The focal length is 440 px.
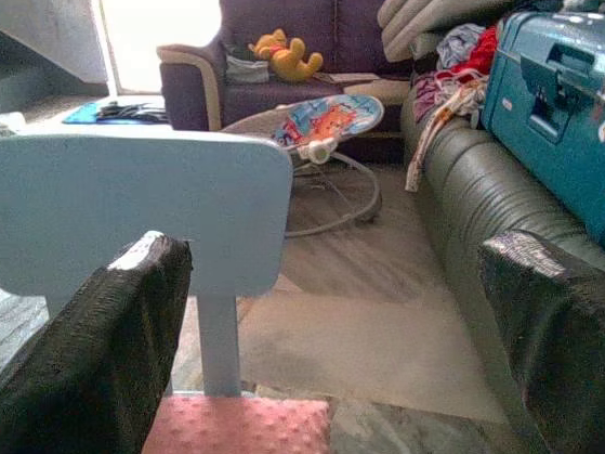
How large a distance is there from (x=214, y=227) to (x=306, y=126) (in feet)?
3.671

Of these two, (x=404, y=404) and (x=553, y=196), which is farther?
(x=404, y=404)

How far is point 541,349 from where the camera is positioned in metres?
0.078

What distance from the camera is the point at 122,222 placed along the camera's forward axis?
1.548 feet

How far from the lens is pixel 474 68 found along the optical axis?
1.175m

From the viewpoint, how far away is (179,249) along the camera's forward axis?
96 millimetres

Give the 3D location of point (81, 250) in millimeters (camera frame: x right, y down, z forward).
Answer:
(-243, 26, 484)

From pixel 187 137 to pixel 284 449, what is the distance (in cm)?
33.8

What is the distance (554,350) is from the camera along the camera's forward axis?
7.5 cm

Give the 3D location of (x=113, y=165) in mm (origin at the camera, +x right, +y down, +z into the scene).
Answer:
(-195, -64, 452)

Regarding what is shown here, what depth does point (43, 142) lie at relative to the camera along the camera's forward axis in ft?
1.458

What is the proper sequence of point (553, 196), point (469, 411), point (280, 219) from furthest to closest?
1. point (469, 411)
2. point (553, 196)
3. point (280, 219)

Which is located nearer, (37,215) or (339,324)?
(37,215)

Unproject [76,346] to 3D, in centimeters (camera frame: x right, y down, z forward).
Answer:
(-3.2, 1.7, 6.2)

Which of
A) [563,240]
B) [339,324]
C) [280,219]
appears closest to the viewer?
[280,219]

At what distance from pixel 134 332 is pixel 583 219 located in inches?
29.11

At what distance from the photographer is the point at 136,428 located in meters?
0.076

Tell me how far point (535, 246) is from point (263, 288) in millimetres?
431

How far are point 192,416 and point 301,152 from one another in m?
0.902

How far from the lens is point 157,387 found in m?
0.086

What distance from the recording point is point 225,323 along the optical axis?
52.1 cm

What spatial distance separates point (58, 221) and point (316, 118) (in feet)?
3.829

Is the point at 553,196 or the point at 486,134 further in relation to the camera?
the point at 486,134
